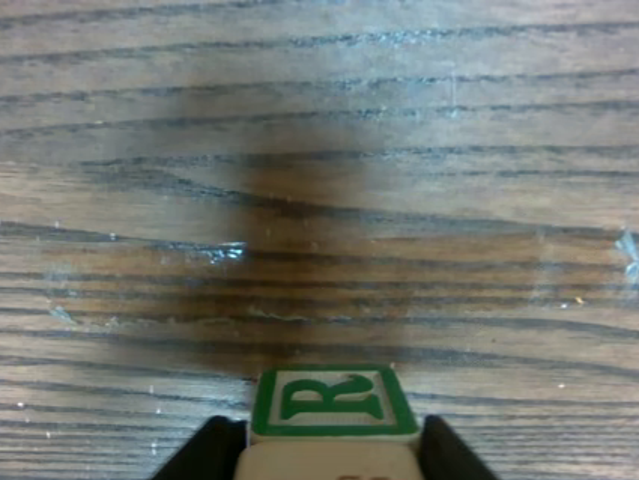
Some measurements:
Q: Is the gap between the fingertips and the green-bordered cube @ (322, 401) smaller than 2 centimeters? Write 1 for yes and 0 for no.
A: 1
